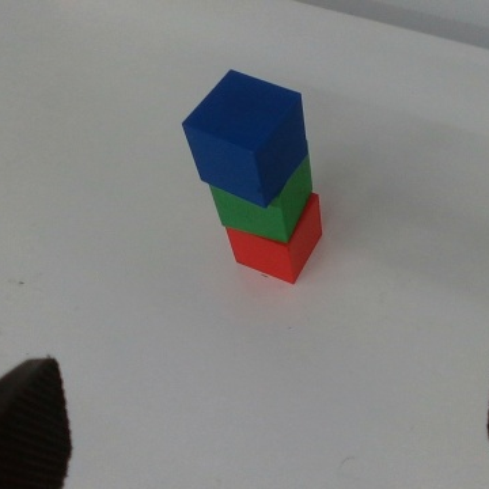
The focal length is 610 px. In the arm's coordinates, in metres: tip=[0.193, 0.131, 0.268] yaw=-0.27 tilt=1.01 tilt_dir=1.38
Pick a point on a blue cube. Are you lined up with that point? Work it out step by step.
Blue cube: pixel (243, 124)
Where the gripper would land if lowered straight down: below the picture
Error right in the picture ≈ -0.028 m
Error up in the picture ≈ 0.222 m
Picture right, in the arm's axes = (cos(yaw), sin(yaw)) = (cos(-0.27), sin(-0.27)) = (0.964, -0.267)
Picture up, in the arm's axes = (-sin(yaw), cos(yaw)) = (0.267, 0.964)
Move = error right * picture right + error up * picture up = -0.028 * (0.964, -0.267) + 0.222 * (0.267, 0.964) = (0.032, 0.221) m
New position = tip + move = (0.193, 0.131) + (0.032, 0.221) = (0.225, 0.352) m
Distance to move = sqrt(0.032^2 + 0.221^2) = 0.223 m
Lined up (within 0.02 m)? 0.223 >= 0.02, so no
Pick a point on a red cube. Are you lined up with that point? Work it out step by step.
Red cube: pixel (276, 258)
Where the gripper would land if lowered straight down: below the picture
Error right in the picture ≈ -0.020 m
Error up in the picture ≈ 0.207 m
Picture right, in the arm's axes = (cos(yaw), sin(yaw)) = (cos(-0.27), sin(-0.27)) = (0.964, -0.267)
Picture up, in the arm's axes = (-sin(yaw), cos(yaw)) = (0.267, 0.964)
Move = error right * picture right + error up * picture up = -0.020 * (0.964, -0.267) + 0.207 * (0.267, 0.964) = (0.036, 0.205) m
New position = tip + move = (0.193, 0.131) + (0.036, 0.205) = (0.229, 0.336) m
Distance to move = sqrt(0.036^2 + 0.205^2) = 0.208 m
Lined up (within 0.02 m)? 0.208 >= 0.02, so no
